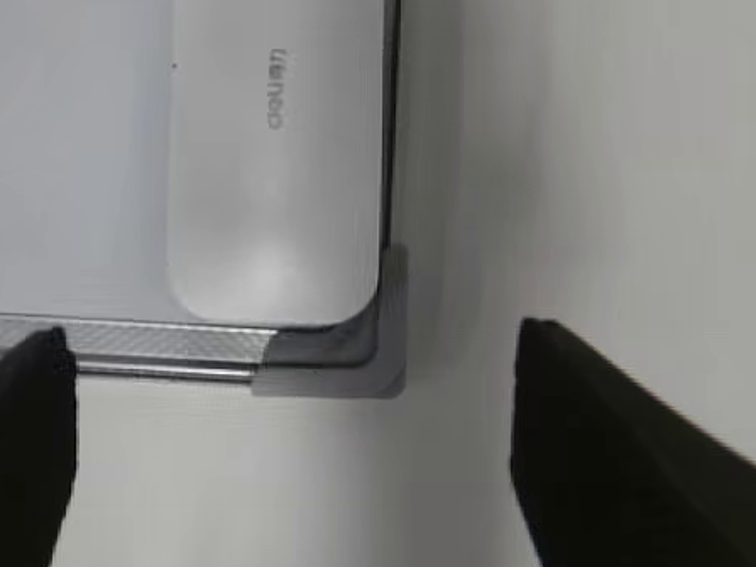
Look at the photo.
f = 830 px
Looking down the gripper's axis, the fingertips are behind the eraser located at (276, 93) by 132 mm.
